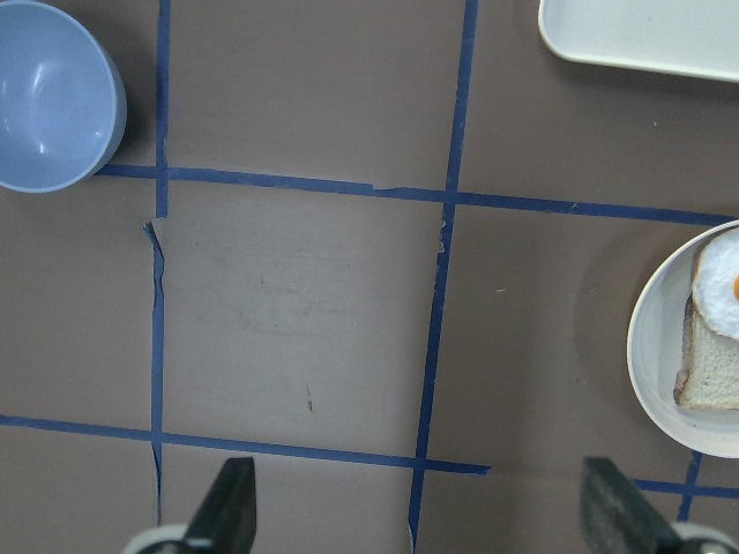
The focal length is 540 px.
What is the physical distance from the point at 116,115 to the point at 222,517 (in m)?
0.364

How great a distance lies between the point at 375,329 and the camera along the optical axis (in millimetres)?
460

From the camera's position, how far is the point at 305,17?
0.417 m

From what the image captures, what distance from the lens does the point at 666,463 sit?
18.53 inches

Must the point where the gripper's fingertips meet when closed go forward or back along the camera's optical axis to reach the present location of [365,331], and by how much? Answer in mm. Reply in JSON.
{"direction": "forward", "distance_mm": 300}

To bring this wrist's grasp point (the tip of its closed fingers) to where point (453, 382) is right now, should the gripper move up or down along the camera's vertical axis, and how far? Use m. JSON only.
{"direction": "down", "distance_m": 0.033}

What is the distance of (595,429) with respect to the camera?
0.468m

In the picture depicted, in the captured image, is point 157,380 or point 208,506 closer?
point 208,506

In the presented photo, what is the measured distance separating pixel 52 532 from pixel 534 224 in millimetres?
528

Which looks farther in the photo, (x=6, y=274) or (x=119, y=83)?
(x=6, y=274)

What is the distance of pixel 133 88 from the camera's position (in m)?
0.432

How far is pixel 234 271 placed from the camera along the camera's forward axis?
0.456m

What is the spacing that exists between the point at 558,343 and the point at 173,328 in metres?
0.331

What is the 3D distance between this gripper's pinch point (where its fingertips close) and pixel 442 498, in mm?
358

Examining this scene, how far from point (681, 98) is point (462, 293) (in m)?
0.228

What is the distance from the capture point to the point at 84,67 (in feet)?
1.387

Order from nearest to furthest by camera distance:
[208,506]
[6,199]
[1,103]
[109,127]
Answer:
[208,506], [109,127], [1,103], [6,199]

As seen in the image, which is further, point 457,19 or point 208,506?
point 457,19

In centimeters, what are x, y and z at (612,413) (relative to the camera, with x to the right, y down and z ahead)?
(20.8, 11.7, 46.5)

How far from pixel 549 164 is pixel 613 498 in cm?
34.7

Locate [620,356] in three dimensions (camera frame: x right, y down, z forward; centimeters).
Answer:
(21.1, 6.5, 45.5)

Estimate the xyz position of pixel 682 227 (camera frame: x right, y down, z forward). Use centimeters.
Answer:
(25.2, -4.2, 43.4)

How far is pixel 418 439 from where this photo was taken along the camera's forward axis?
0.476 m

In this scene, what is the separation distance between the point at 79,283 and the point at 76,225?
0.050 m

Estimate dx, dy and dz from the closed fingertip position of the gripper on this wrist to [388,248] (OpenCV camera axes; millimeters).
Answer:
(1, -83, 287)

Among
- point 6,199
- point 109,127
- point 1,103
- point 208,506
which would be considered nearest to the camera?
point 208,506

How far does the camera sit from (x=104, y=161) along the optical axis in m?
0.410
